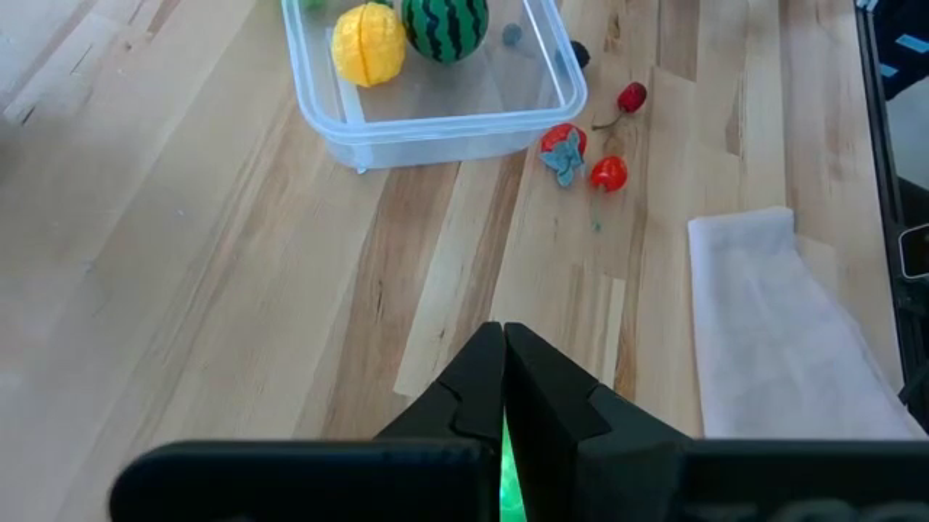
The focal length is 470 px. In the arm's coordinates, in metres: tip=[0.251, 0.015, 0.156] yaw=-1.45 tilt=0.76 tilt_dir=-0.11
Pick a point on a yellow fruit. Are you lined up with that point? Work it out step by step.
Yellow fruit: at (366, 41)
Where the gripper would land if lowered straight down: (425, 411)
Error right in the picture ≈ -0.050 m
Error up in the picture ≈ 0.227 m
Picture right, in the arm's axes = (cos(yaw), sin(yaw)) = (cos(-1.45), sin(-1.45)) = (0.121, -0.993)
Picture up, in the arm's axes = (-sin(yaw), cos(yaw)) = (0.993, 0.121)
Move = error right × picture right + error up × picture up = -0.050 × (0.121, -0.993) + 0.227 × (0.993, 0.121) = (0.219, 0.077) m
Goal = tip + move = (0.251, 0.015) + (0.219, 0.077) = (0.470, 0.092) m
Length of the move = √(0.219² + 0.077²) = 0.232 m
Lined up (within 0.02 m)? 0.232 ≥ 0.02, so no
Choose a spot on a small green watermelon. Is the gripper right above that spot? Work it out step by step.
Small green watermelon: at (443, 26)
Where the gripper would land if lowered straight down: (425, 411)
Error right in the picture ≈ -0.002 m
Error up in the picture ≈ 0.230 m
Picture right, in the arm's axes = (cos(yaw), sin(yaw)) = (cos(-1.45), sin(-1.45)) = (0.121, -0.993)
Picture up, in the arm's axes = (-sin(yaw), cos(yaw)) = (0.993, 0.121)
Move = error right × picture right + error up × picture up = -0.002 × (0.121, -0.993) + 0.230 × (0.993, 0.121) = (0.228, 0.030) m
Goal = tip + move = (0.251, 0.015) + (0.228, 0.030) = (0.479, 0.045) m
Length of the move = √(0.228² + 0.030²) = 0.230 m
Lined up (within 0.02 m)? 0.230 ≥ 0.02, so no
